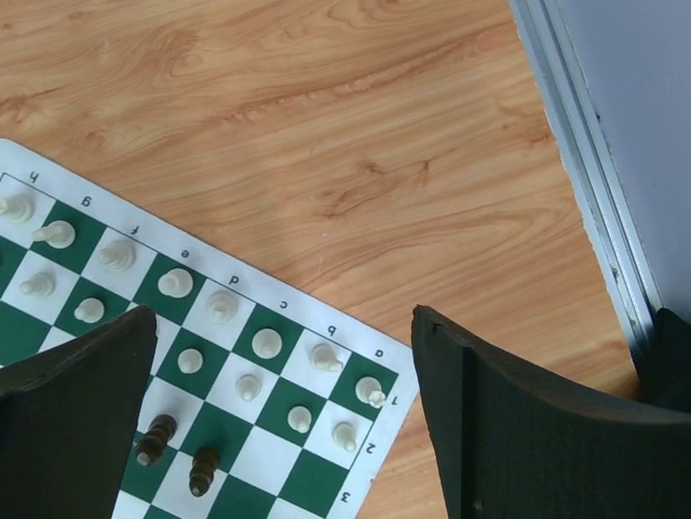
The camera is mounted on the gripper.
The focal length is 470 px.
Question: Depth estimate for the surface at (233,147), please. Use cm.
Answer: It's roughly 31.2cm from the lens.

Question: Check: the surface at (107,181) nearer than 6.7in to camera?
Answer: Nope

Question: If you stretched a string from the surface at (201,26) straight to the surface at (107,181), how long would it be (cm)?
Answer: ~12.4cm

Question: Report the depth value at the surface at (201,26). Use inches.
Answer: The depth is 12.1in.

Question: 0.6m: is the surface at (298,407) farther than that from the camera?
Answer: Nope

